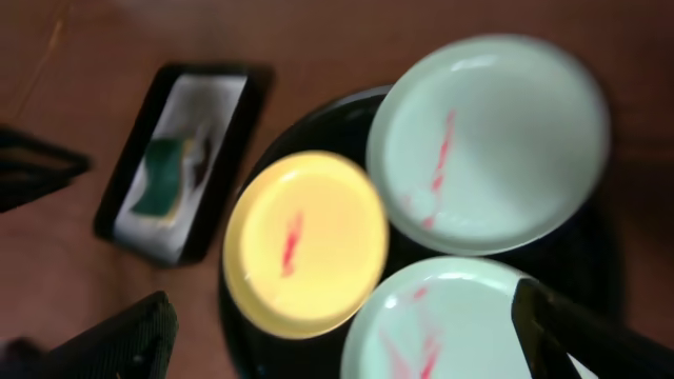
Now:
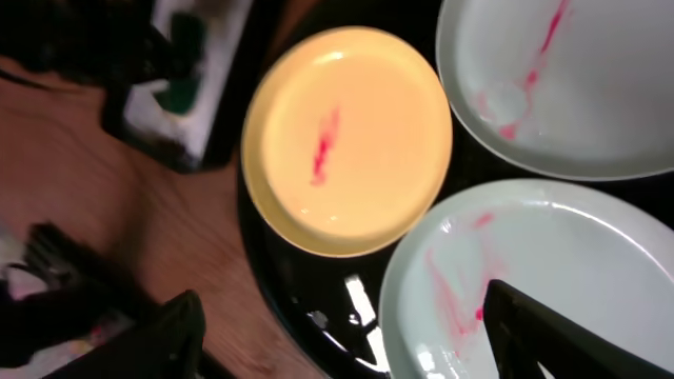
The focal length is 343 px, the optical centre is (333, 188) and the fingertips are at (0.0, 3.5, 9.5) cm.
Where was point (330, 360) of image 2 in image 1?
out of view
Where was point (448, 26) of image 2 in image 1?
[375, 151]
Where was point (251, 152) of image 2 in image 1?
[231, 253]
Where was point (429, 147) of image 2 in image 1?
[371, 239]
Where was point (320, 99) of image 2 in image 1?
[287, 206]
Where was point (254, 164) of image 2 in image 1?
[234, 264]
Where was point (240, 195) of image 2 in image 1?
[221, 293]
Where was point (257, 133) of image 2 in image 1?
[236, 237]
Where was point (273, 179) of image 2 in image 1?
[250, 275]
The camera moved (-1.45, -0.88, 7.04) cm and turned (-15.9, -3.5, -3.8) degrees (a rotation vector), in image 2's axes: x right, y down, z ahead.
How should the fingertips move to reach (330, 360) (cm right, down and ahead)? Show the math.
In image 1: out of view, so can't triangulate
Depth ≈ 27.8 cm
Right of the camera ≈ -0.3 cm
Down from the camera ≈ 14.1 cm
From the fingertips = (right, down, depth) − fingertips = (-0.3, 14.1, 27.8) − (0.0, 3.5, 9.5) = (-0.3, 10.6, 18.3) cm
If I closed now, would that point be between the fingertips? no
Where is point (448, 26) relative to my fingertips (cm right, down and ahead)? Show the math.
In image 1: (375, 151)
Lens distortion: small
Corrected for the turn = (375, 151) rotated by (15.9, 3.5, 3.8) degrees = (406, 52)
Shift in x = 406 − 448 = -42 px
Pixels from centre = 406 − 333 = 73 px
Depth = (focal length × move right − pixels from centre × move ahead) / shift = (343 × (-1.45) − 73 × 7.04) / (-42) = (-497.35 − 513.92) / (-42) = -1011.27 / (-42) = 24.1 cm
Right of the camera = (x − centre x) × depth / focal length = (448 − 333) × 24.1 / 343 = 8.1 cm
Down from the camera = (y − centre y) × depth / focal length = (26 − 188) × 24.1 / 343 = -11.4 cm
From the fingertips = (right, down, depth) − fingertips = (8.1, -11.4, 24.1) − (0.0, 3.5, 9.5) = (8.1, -14.9, 14.6) cm
If I closed now, would that point be between the fingertips? no
